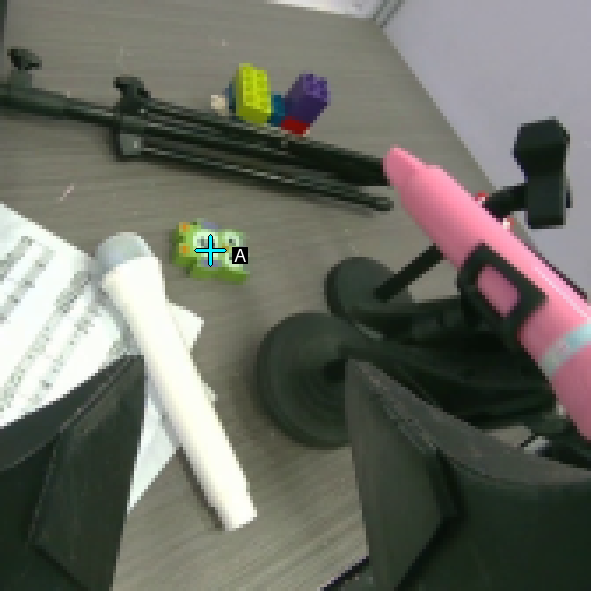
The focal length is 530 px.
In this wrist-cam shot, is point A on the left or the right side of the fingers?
To reach point A, the hand has to go left.
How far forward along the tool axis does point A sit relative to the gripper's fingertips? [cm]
Measured along the approach axis, the fingertips are short of point A by 25.7 cm.
